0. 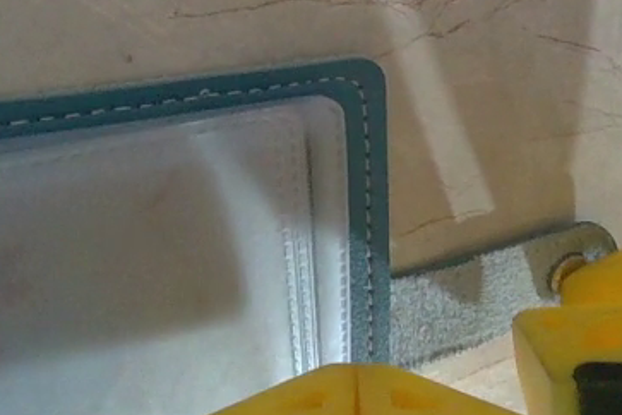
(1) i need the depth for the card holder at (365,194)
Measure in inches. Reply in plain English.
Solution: From the lens, the card holder at (365,194) is about 4.2 inches away.
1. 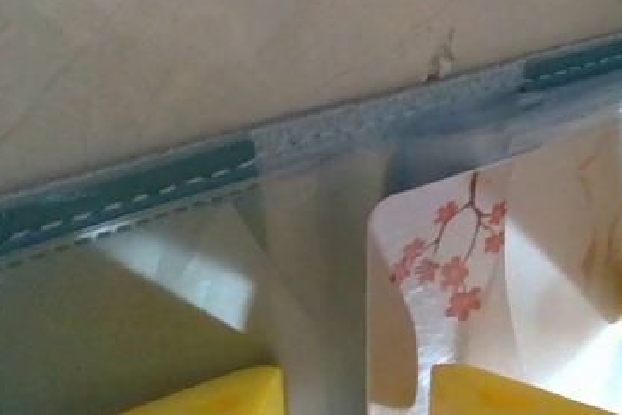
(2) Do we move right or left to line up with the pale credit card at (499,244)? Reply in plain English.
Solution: With respect to the fingers, the pale credit card at (499,244) is located on the right.
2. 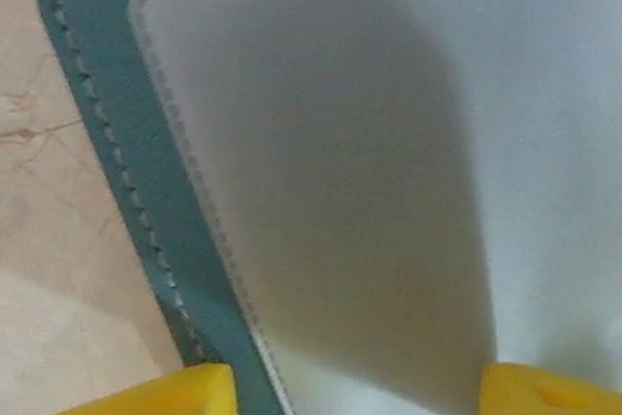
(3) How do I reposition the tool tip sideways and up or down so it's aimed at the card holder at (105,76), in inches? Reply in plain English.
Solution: Before approaching the card holder at (105,76), the arm must first move 1.3 inches to the left and 1.7 inches up.
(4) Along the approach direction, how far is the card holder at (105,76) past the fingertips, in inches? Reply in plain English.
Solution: The card holder at (105,76) lies ahead of the gripper tips, along the gripper axis, by 0.5 inches.
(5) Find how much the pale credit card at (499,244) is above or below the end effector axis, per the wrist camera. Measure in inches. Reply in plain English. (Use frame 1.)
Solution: In the gripper frame, the vertical correction needed to align with the pale credit card at (499,244) is 0.6 inches up.
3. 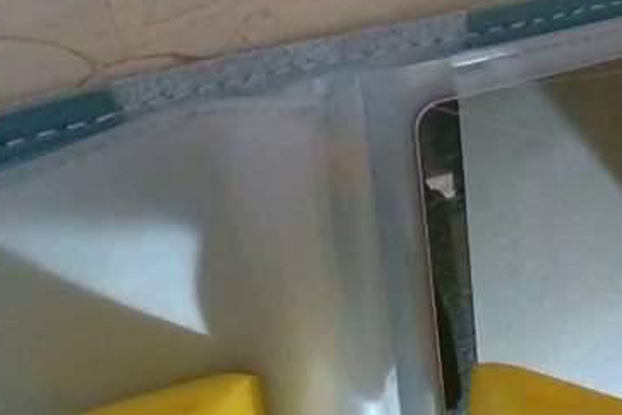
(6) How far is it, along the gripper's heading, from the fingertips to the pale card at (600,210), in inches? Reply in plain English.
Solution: Only counting the approach direction, the pale card at (600,210) is forward of the fingertip plane by 0.7 inches.
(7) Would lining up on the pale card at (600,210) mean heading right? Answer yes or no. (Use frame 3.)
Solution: yes
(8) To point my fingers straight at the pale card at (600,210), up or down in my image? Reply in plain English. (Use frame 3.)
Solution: Seen from the hand camera, aiming at the pale card at (600,210) calls for a shift up.
